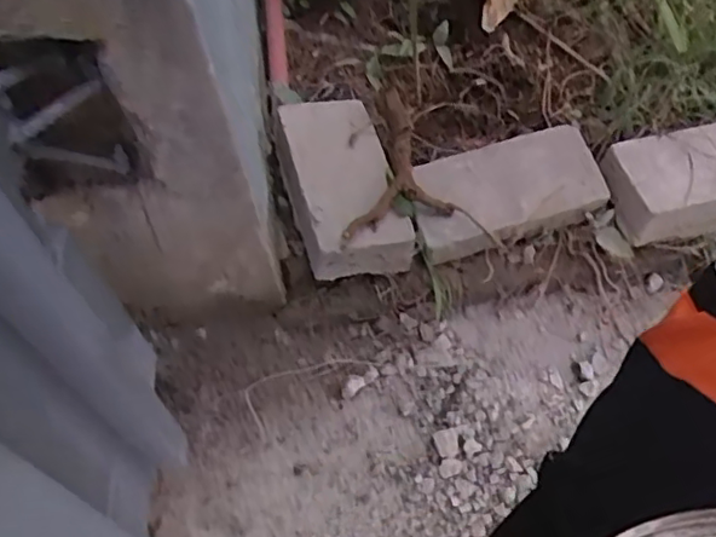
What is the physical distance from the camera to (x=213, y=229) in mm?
540

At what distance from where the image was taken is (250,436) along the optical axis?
61.7 cm

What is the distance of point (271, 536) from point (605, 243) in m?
0.396

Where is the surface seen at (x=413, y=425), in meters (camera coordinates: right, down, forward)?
(0.049, 0.139, 0.612)

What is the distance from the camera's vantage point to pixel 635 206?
0.627 meters

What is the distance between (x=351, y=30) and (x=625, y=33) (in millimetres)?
322

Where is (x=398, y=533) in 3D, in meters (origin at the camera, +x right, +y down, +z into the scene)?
(0.033, 0.215, 0.559)

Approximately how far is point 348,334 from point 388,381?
0.061 metres

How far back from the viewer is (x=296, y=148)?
2.145 feet

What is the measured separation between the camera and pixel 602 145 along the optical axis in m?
0.709

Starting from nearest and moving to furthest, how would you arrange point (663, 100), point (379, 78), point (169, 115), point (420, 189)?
point (169, 115) < point (420, 189) < point (663, 100) < point (379, 78)

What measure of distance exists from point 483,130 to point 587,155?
12.2cm

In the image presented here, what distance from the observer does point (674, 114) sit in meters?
0.703

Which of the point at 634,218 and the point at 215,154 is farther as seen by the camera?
the point at 634,218

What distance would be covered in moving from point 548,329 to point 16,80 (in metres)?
0.484

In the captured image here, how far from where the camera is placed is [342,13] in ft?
2.764

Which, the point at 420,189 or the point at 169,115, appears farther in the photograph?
the point at 420,189

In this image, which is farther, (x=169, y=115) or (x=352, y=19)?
(x=352, y=19)

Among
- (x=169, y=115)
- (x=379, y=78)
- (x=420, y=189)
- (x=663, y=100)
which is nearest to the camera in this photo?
(x=169, y=115)

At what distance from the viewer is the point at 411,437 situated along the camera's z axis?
23.86 inches

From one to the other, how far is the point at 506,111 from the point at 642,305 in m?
0.256

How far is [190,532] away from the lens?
1.871 feet

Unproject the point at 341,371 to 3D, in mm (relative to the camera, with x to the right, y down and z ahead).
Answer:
(-15, 95, 638)
